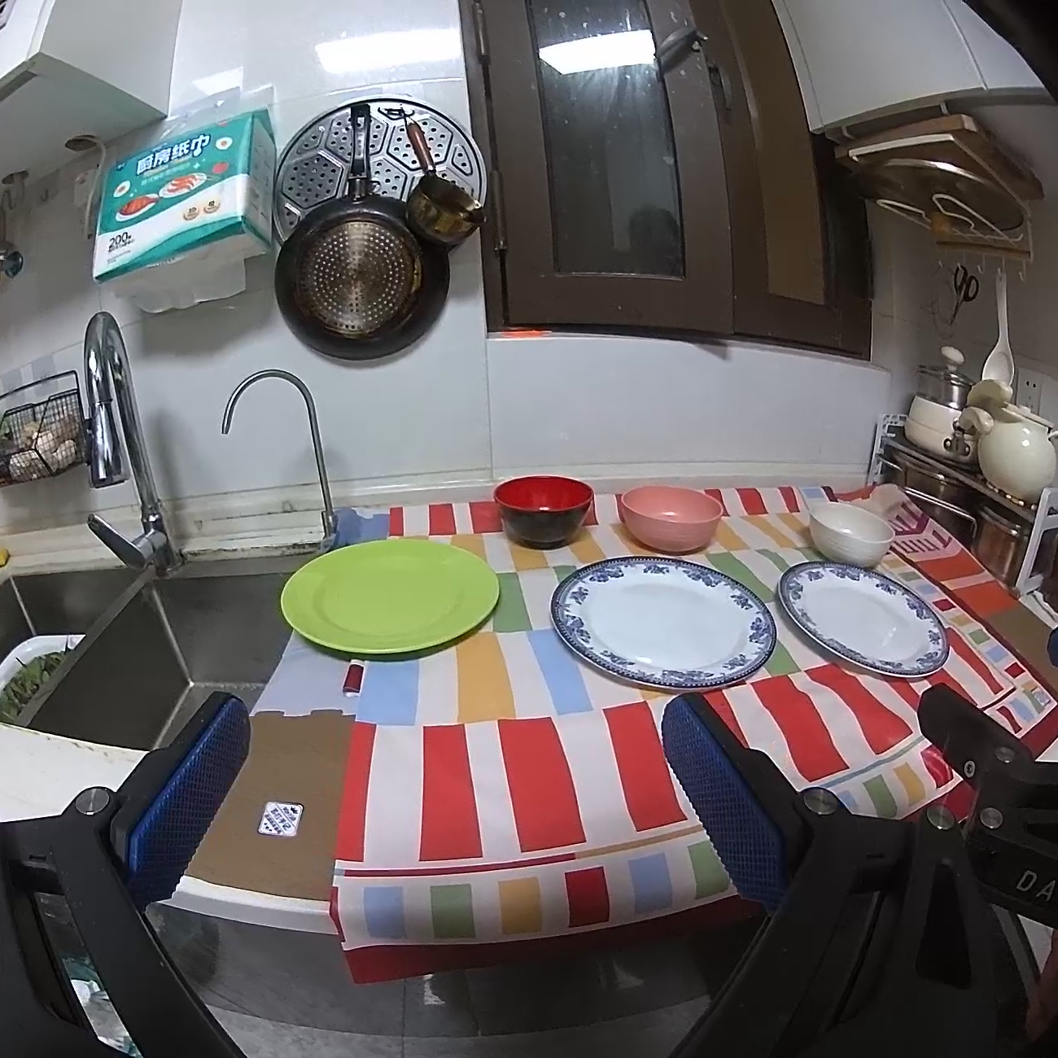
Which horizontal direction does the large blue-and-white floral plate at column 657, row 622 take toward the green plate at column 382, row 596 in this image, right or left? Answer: Left.
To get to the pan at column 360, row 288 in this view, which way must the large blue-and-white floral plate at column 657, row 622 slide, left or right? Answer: Left.
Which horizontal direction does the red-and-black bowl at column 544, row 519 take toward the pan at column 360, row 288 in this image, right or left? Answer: Left.
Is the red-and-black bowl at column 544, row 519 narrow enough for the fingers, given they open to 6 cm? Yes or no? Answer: No.
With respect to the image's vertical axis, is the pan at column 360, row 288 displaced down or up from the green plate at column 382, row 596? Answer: Up.
